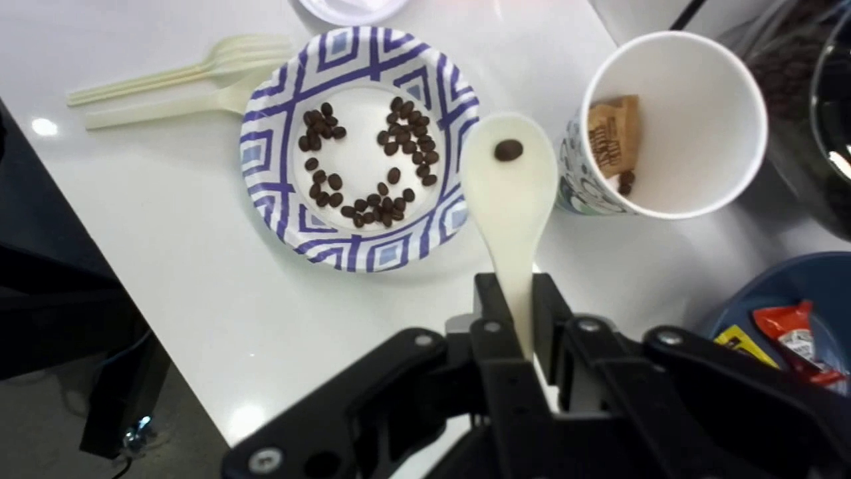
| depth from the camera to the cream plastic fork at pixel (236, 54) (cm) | 32.2 |
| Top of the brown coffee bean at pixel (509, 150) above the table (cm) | 16.3 |
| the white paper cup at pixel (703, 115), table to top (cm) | 11.5 |
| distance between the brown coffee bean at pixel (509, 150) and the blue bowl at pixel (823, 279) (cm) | 26.6 |
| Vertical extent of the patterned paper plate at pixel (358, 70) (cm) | 4.1 |
